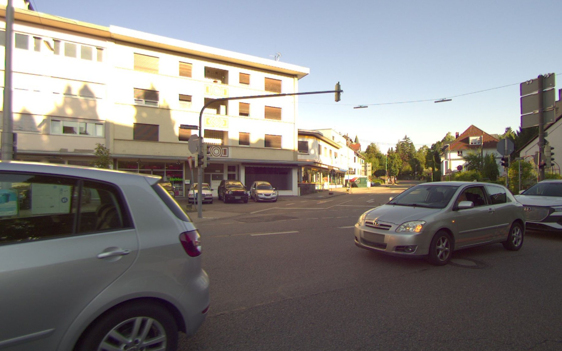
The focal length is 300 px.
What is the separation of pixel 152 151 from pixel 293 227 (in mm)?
19634

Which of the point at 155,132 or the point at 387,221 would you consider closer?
the point at 387,221

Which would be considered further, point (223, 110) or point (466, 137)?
point (466, 137)

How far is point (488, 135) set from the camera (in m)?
73.7

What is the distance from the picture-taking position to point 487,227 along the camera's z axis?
6.00 metres

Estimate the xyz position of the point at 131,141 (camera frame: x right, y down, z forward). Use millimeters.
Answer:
(-12028, -2589, 24610)

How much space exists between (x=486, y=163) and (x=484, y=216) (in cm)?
4292

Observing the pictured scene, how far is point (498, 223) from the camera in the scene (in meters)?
6.15

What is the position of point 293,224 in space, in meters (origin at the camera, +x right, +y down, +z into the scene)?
(0.44, 1.59, 10.20)

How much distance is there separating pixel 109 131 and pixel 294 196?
52.6ft

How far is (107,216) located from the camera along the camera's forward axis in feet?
9.86

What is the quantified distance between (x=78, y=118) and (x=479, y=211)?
2618 cm

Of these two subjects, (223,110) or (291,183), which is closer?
(223,110)

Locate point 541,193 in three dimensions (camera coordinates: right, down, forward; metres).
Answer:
(7.52, 0.51, 8.59)

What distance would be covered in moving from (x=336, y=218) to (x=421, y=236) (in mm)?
6480

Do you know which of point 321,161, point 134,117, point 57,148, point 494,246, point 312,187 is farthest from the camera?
point 321,161

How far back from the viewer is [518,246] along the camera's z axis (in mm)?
6533

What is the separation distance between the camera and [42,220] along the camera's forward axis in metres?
2.97

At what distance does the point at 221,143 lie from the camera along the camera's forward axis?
28207 mm

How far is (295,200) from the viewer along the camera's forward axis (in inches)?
890

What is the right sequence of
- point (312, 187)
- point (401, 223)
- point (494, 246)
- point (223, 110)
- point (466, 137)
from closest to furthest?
point (401, 223) < point (494, 246) < point (223, 110) < point (312, 187) < point (466, 137)

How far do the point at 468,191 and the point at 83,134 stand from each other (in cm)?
2548

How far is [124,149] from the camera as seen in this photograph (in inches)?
960
